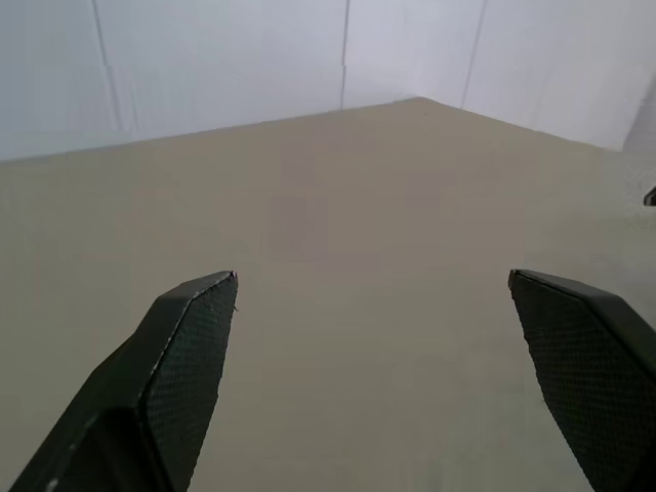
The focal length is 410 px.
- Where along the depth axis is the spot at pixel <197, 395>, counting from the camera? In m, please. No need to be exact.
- The depth is 0.08 m.
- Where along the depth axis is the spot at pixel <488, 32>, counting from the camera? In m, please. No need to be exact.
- The depth is 0.87 m.
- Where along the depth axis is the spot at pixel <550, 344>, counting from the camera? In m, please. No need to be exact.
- The depth is 0.09 m.
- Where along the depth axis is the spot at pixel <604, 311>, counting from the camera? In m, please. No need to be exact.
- The depth is 0.07 m.
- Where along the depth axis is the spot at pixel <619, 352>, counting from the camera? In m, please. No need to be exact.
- The depth is 0.06 m.
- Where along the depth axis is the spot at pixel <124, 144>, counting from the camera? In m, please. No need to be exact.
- The depth is 0.60 m.
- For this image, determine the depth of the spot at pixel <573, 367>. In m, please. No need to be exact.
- About 0.08 m from the camera.
